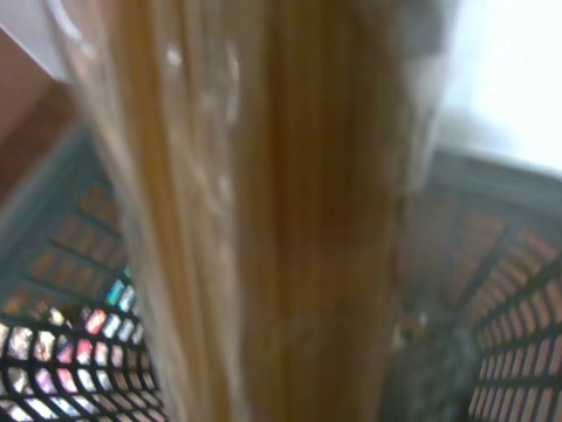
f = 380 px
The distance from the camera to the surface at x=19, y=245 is thirty-three centimetres.
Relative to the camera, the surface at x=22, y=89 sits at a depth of eighty-six centimetres.
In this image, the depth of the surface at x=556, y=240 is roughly twenty-three centimetres.
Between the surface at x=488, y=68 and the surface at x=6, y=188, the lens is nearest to the surface at x=488, y=68.
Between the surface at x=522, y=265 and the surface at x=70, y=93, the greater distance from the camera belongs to the surface at x=70, y=93.
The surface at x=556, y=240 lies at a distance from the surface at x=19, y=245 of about forty centimetres.
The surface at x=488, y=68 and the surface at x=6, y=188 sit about eighty-seven centimetres from each other.
